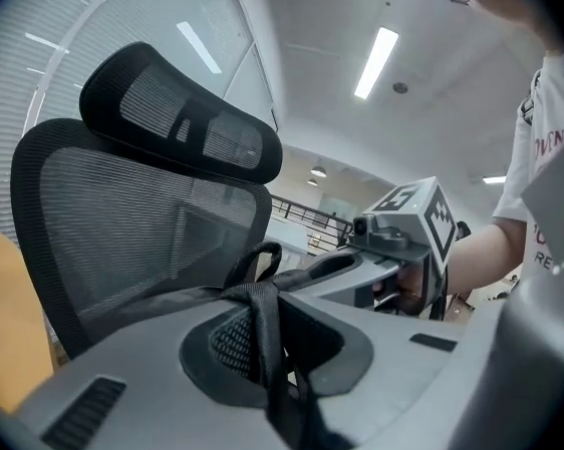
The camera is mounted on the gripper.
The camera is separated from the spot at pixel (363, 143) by 277.4 cm.
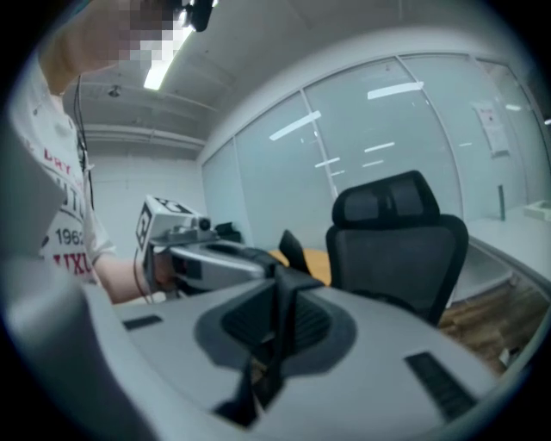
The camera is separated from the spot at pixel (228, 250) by 16.0 cm.
